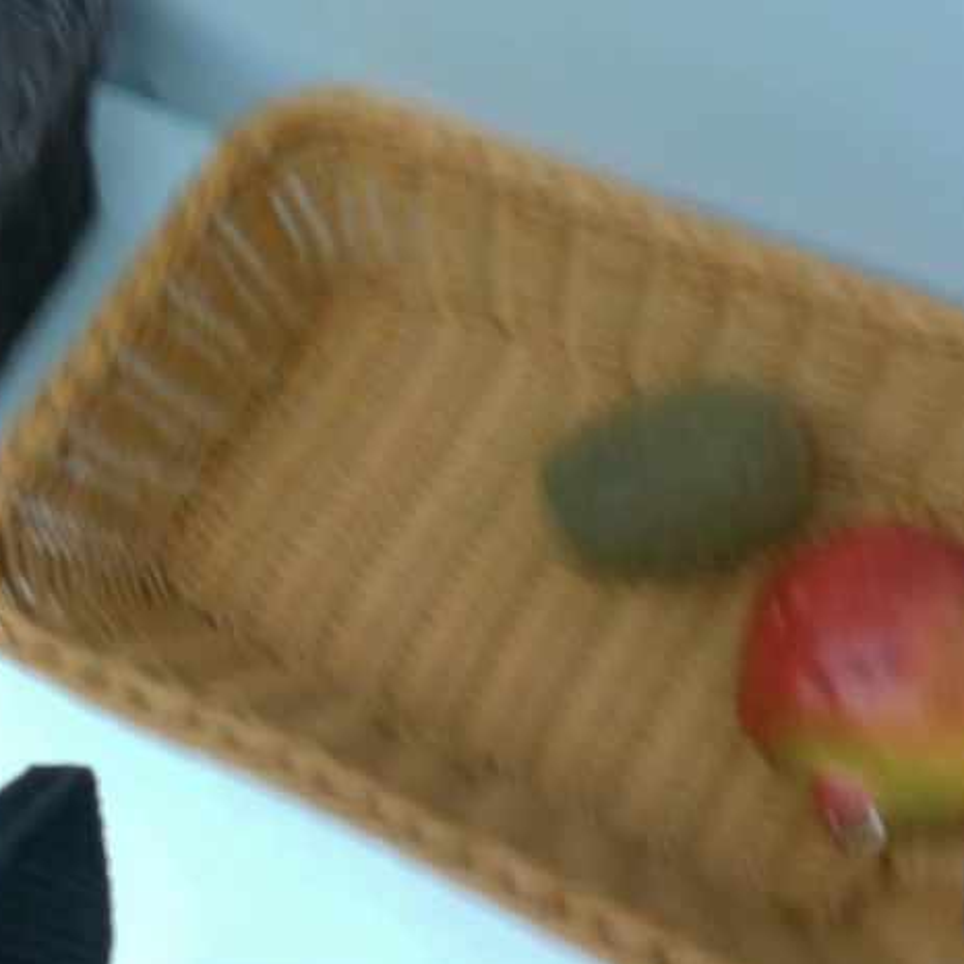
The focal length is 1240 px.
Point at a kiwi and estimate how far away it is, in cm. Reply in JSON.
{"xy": [689, 478], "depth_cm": 33.1}
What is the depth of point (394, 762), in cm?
31.9
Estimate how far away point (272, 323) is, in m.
0.397
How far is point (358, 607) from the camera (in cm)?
37.1
